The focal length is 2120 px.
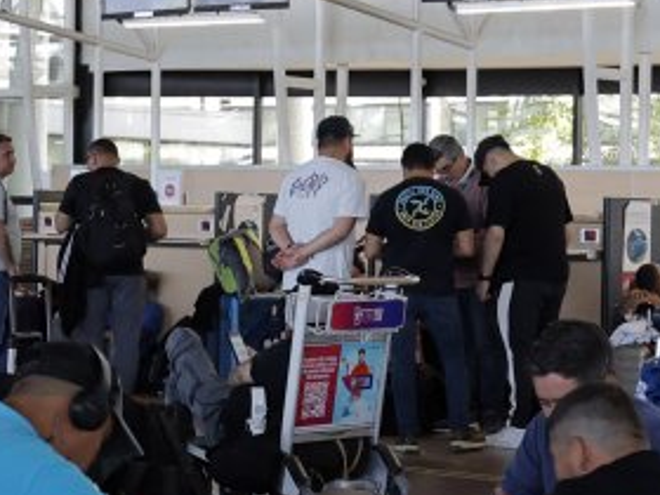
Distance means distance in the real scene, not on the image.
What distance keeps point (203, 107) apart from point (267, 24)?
1947 millimetres

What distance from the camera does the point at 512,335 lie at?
35.7ft

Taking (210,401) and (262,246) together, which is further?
(262,246)

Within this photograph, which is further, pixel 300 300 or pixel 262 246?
pixel 262 246

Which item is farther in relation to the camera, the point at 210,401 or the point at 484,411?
the point at 484,411

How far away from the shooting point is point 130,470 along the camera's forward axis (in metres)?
5.25

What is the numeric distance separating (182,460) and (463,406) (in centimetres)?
502

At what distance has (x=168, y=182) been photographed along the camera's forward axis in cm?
1763

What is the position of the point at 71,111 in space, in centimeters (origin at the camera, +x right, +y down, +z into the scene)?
(-277, -146, 2344)

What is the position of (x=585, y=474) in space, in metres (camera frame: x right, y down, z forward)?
(0.45, 0.40, 3.71)

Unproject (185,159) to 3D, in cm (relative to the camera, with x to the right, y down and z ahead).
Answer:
(-156, -96, 2341)

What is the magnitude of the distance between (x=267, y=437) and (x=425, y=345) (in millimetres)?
3373

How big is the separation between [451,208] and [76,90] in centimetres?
1314

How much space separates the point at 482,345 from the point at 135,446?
5757 mm

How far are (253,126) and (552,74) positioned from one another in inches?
148

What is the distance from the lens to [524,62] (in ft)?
65.8

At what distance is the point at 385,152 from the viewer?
22.0m

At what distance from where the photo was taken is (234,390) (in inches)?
346

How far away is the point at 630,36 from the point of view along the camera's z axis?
1690 cm

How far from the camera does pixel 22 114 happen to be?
23374mm

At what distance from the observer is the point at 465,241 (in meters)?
10.8
